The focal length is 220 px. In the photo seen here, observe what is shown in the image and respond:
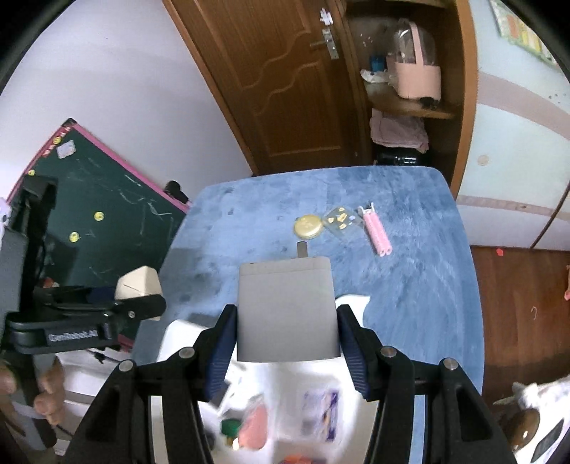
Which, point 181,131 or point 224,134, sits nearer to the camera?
point 181,131

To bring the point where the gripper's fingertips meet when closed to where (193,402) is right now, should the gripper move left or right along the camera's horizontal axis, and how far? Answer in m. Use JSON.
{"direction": "left", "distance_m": 0.032}

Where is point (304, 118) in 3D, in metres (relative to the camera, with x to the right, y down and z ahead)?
(0.097, -0.840, 1.201)

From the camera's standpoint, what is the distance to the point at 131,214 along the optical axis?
55.9 centimetres

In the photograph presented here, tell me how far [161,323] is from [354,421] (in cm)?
40.8

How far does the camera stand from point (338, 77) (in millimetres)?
906

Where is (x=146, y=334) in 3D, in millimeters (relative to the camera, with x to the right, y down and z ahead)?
(-320, 184, 395)

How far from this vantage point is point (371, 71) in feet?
2.307

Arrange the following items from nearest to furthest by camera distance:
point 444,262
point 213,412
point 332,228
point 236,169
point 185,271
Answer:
point 213,412, point 444,262, point 332,228, point 185,271, point 236,169

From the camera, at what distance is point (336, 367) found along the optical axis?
10.54 inches

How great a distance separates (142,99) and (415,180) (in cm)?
114.0

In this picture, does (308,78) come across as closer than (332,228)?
No

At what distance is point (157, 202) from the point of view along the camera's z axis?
2.087 feet

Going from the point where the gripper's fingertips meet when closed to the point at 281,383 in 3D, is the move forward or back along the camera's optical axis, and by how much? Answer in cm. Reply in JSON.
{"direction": "forward", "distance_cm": 14.8}

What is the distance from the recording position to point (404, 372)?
0.061 m

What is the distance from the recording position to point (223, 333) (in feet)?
0.299

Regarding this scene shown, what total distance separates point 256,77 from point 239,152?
0.593 metres

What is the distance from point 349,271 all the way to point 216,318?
24.6cm

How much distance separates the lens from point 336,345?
101mm

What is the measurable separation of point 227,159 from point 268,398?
1.421 m

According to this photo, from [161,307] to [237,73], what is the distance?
141.1 cm

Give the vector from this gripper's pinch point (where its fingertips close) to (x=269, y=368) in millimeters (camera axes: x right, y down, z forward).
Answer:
(-30, 136, 165)

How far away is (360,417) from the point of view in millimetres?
218

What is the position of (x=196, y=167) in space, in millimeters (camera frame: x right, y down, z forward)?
(-524, -483, 1113)

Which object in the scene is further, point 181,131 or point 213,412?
point 181,131

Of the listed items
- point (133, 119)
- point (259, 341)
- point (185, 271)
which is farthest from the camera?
point (133, 119)

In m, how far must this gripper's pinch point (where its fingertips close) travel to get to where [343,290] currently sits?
0.219
